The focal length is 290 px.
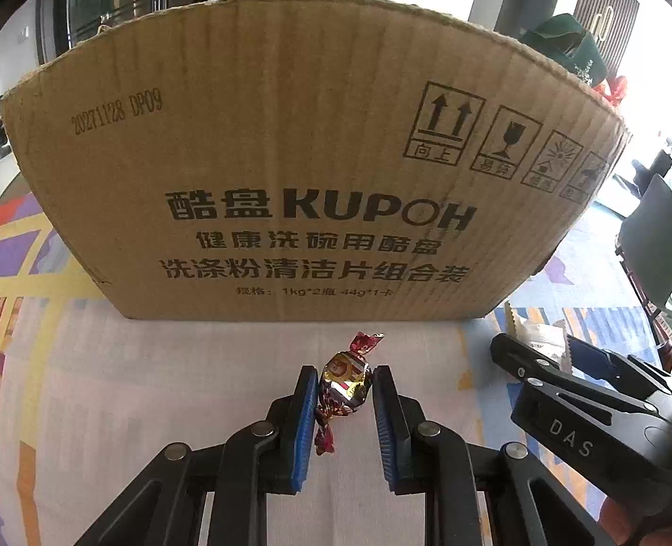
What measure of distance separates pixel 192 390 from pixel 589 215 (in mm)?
502

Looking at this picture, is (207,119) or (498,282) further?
(498,282)

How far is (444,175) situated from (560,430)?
95 mm

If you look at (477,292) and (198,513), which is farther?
(477,292)

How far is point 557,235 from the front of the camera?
0.10 m

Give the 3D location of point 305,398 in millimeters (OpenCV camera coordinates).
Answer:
(-10, 40, 87)

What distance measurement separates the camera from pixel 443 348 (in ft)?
0.53

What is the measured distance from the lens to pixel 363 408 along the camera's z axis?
13.6 centimetres

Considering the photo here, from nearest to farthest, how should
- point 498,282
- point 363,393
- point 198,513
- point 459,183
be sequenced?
point 198,513
point 459,183
point 363,393
point 498,282

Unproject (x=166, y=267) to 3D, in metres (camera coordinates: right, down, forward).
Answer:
(-0.071, -0.004, 0.108)

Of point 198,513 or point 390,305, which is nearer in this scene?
point 198,513

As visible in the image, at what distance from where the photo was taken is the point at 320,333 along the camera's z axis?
15.8cm

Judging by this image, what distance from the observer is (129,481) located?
0.303ft

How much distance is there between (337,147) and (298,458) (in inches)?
3.22

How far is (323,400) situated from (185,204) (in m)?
0.09

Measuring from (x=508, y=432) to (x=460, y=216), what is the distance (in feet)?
0.43

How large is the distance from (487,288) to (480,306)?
2.2cm

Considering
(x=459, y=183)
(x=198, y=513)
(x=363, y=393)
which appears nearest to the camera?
(x=198, y=513)

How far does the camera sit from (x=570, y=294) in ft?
0.67

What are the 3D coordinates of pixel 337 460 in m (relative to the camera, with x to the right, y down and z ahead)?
(0.000, 0.089, 0.118)

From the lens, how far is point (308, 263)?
113 mm

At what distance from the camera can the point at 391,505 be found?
10.5 cm

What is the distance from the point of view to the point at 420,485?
57mm
